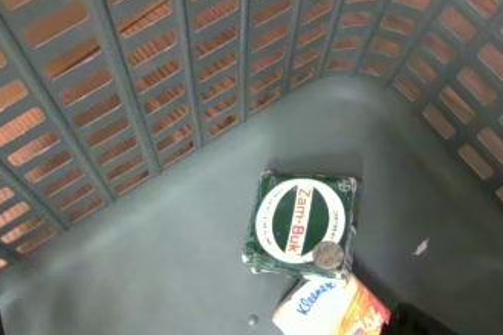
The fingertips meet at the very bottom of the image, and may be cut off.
Would a move to the left bring the gripper in line with the green pack at (301,221)? (yes/no) No.
Checking: how far is the green pack at (301,221) from my camera right now in inches? Roughly 12.1 inches from the viewpoint.
